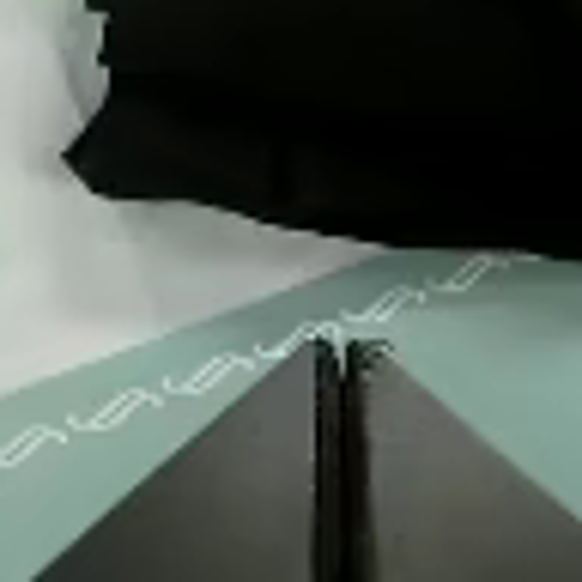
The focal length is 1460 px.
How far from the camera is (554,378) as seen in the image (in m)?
0.534

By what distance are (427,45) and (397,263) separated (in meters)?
0.080

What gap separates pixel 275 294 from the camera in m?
0.520

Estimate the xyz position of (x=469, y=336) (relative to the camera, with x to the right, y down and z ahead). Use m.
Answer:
(0.065, 0.017, 0.531)

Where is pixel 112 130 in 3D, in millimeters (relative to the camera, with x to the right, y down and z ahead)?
(-62, -56, 504)

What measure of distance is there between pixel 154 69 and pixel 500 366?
0.164m

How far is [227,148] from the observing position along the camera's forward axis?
20.04 inches

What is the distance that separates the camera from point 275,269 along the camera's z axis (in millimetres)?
521

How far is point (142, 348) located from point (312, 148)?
0.091 meters

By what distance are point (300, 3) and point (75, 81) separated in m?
0.085

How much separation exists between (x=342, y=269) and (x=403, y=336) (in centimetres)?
3.2

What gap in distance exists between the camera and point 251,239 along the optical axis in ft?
1.711

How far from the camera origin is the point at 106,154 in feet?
1.655

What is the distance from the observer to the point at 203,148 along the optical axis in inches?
19.99

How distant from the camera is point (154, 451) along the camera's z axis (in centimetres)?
50.4

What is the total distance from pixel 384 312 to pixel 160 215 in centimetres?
8.7

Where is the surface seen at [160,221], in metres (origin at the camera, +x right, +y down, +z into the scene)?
(-0.046, -0.025, 0.516)

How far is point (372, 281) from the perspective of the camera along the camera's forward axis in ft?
1.730
